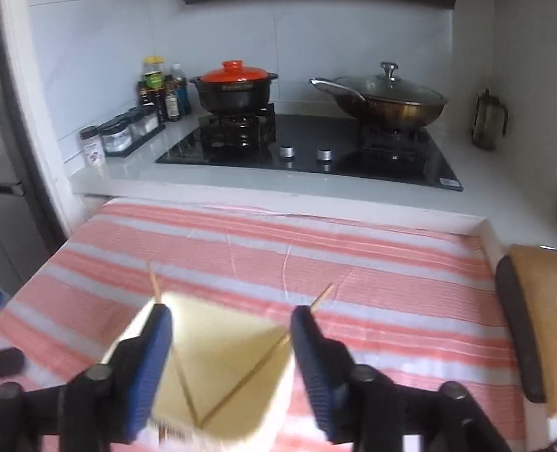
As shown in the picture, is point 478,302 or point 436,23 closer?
point 478,302

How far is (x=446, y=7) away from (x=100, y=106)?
112.6 centimetres

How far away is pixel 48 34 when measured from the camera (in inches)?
21.36

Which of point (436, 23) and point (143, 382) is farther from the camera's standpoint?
point (436, 23)

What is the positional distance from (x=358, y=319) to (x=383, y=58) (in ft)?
2.87

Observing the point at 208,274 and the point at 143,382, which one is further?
the point at 208,274

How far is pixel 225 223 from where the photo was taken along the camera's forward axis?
24.71 inches

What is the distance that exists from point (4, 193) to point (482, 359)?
129.6 centimetres

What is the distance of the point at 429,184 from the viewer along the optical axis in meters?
0.65

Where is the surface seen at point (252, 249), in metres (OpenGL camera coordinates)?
(-0.045, -0.041, -0.565)

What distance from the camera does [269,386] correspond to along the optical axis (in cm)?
25.2

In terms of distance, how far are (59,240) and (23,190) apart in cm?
19.7

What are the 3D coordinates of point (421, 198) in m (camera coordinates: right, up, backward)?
(0.297, 0.056, -0.607)

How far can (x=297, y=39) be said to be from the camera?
943mm

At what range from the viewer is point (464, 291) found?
0.47 metres

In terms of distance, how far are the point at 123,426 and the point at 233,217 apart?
591 mm

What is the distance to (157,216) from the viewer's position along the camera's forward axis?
0.65 m

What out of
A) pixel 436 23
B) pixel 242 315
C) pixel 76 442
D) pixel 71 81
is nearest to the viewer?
pixel 76 442

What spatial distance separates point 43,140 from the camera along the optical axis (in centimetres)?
61.8

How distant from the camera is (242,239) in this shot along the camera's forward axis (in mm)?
586

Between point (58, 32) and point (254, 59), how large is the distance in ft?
2.16

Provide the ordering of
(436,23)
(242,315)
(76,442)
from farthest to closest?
(436,23)
(242,315)
(76,442)

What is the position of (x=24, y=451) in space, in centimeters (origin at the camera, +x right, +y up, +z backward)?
(-5.5, -5.3, -4.0)
